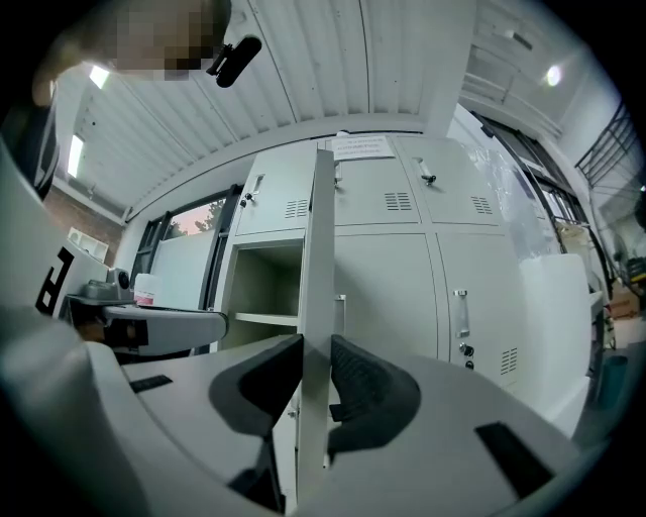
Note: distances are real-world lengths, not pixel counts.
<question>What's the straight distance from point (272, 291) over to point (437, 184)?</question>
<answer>I get 78 centimetres.</answer>
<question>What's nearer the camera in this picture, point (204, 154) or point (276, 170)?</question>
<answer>Point (276, 170) is the nearer one.</answer>
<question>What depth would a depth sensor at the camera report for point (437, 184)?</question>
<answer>The depth is 37 centimetres.</answer>
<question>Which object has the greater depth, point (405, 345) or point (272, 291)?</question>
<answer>I think point (272, 291).</answer>
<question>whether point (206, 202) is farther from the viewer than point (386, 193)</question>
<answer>Yep.</answer>
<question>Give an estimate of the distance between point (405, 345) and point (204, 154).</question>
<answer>Somewhere around 251 centimetres.</answer>
